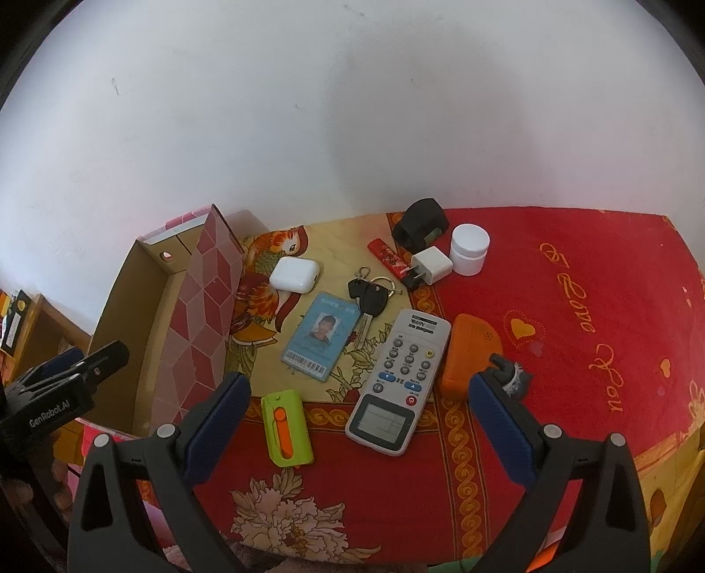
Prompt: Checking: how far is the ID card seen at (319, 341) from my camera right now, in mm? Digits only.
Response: 268

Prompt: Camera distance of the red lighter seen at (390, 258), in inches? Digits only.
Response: 11.9

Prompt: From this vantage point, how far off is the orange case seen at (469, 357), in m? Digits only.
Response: 0.200

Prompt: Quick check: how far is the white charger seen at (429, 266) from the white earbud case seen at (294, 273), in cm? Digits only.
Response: 15.6

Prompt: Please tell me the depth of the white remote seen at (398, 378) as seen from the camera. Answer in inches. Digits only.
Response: 8.8

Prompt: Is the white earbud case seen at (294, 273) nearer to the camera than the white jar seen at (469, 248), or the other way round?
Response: white jar

